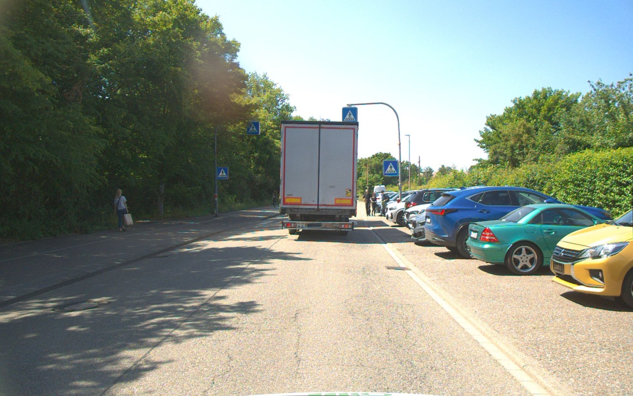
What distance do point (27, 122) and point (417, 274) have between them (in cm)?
1278

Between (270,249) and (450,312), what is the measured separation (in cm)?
803

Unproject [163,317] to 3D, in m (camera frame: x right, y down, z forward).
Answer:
(-1.97, 1.45, 6.61)

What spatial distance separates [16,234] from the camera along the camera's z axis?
52.9 ft

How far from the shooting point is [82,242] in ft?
54.8

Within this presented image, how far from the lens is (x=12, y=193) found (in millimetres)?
18237

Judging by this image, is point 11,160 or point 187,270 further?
point 11,160

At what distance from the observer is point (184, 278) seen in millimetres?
9802

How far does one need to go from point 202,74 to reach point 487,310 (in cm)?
2485

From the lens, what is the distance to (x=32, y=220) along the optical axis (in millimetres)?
18090

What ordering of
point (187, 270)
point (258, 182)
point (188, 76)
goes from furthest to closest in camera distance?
1. point (258, 182)
2. point (188, 76)
3. point (187, 270)

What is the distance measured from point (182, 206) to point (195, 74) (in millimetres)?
8072

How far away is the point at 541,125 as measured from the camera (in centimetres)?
3971

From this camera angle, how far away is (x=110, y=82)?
22729 mm

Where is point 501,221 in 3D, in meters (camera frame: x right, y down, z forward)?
(3.61, 0.52, 10.65)

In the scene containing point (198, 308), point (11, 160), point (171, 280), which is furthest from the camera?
point (11, 160)

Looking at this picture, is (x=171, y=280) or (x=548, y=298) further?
(x=171, y=280)

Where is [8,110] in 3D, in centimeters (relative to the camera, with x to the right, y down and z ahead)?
(-801, -205, 1361)

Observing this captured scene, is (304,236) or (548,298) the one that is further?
(304,236)

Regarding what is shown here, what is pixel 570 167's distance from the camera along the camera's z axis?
721 inches

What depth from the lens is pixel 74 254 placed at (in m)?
13.5

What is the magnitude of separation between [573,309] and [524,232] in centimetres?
328

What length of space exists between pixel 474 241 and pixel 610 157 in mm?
7530
